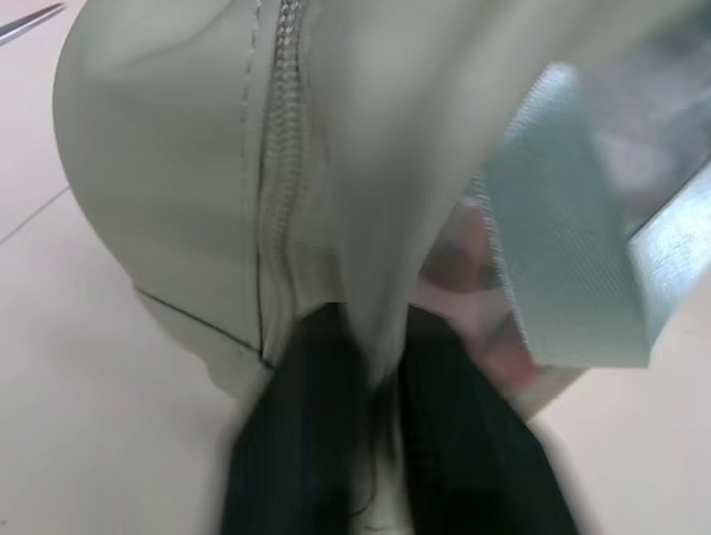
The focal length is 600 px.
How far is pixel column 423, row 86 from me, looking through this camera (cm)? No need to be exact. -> about 7 cm
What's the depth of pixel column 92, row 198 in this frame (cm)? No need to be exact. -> about 11 cm
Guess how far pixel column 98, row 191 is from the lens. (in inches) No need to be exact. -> about 4 in
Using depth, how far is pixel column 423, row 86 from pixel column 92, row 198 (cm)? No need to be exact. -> about 7 cm
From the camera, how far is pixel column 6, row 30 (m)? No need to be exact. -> about 0.35 m
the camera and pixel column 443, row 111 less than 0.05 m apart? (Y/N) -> N
